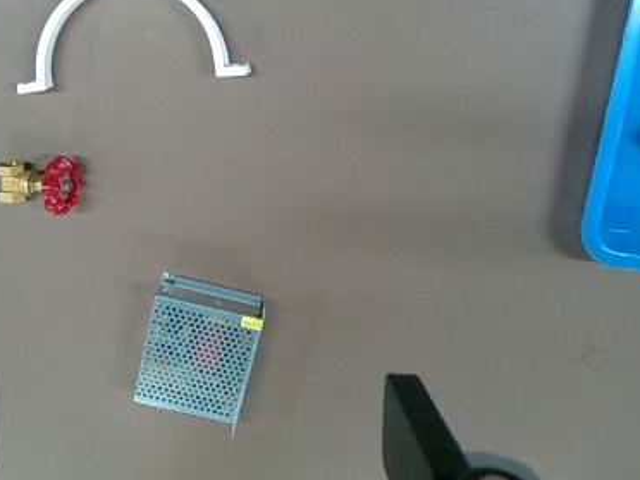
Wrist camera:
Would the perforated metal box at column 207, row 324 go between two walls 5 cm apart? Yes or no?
No.
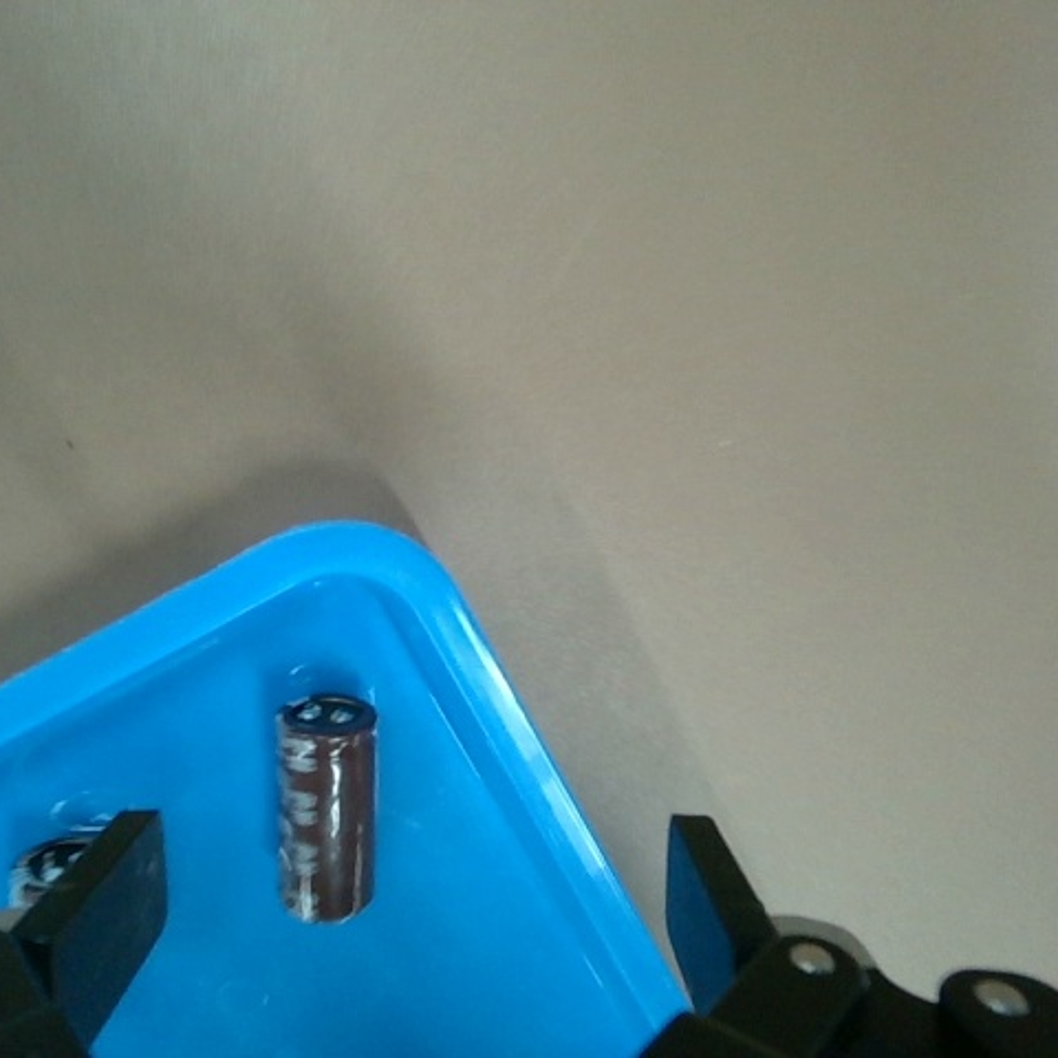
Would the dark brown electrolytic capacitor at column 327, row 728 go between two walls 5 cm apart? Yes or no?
Yes.
